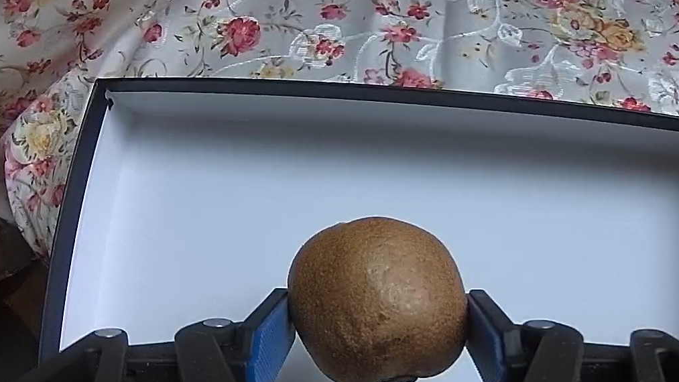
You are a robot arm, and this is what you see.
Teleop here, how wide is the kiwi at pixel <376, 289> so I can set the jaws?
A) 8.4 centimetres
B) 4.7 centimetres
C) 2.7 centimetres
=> B
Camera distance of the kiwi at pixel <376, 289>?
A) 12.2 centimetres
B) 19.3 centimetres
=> A
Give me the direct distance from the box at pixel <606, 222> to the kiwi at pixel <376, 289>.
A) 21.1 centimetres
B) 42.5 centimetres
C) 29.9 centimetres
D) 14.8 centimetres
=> D
